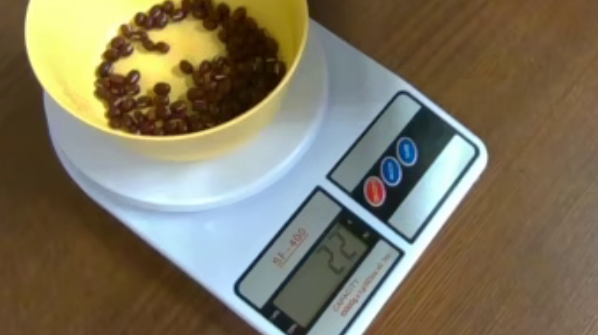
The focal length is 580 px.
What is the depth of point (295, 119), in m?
0.29
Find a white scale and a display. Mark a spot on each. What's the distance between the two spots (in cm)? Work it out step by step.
White scale: pixel (297, 221), depth ≈ 28.6 cm
Display: pixel (313, 286), depth ≈ 28.0 cm
Difference in the image plane ≈ 3.3 cm
Depth difference = 28.6 - 28.0 = 0.6 cm
Straight-line distance = √(difference in the image plane² + depth difference²) = √(3.3² + 0.6²) = 3.4 cm
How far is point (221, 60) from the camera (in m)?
0.29
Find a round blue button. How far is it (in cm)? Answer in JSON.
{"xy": [390, 168], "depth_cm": 30.1}
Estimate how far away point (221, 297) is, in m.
0.27
